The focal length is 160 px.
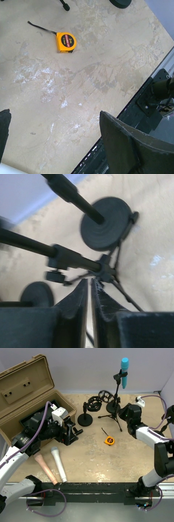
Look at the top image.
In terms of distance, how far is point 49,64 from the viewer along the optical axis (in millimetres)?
420

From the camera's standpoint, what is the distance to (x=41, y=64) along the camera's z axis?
1.338 ft

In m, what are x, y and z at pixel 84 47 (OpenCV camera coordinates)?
(-0.008, -0.122, 0.487)

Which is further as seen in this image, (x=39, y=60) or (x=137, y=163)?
(x=39, y=60)

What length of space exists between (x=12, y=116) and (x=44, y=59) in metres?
0.17

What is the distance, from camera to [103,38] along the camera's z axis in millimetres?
530

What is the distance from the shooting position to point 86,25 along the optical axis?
0.51 m

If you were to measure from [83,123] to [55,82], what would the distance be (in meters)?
0.14

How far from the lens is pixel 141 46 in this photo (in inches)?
24.00

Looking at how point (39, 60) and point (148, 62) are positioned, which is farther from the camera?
point (148, 62)

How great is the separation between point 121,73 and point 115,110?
0.13 m

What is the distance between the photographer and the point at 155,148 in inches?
2.78

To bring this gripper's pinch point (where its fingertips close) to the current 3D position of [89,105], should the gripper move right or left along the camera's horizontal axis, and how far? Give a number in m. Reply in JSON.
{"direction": "right", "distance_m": 0.034}

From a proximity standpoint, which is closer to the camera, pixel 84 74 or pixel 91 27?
pixel 84 74

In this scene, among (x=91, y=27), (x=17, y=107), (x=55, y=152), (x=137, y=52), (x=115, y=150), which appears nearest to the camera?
(x=115, y=150)

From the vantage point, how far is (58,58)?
0.44m

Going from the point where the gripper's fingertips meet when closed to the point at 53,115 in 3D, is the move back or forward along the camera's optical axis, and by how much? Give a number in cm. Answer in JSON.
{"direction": "forward", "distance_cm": 25.1}

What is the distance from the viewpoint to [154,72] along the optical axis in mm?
613

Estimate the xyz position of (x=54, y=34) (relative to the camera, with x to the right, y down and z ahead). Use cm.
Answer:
(-9.4, -15.2, 44.6)

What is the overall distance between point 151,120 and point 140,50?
25.3cm

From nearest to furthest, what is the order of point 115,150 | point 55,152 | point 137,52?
point 115,150 < point 55,152 < point 137,52

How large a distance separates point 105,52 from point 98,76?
3.61 inches

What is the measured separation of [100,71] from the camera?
0.50 m

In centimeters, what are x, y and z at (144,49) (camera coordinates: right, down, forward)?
(20.7, -13.9, 61.3)

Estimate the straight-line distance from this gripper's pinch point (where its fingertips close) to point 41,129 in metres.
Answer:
0.26

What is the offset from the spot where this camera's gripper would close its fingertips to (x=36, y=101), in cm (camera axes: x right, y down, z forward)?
(-9.8, 1.1, 23.6)
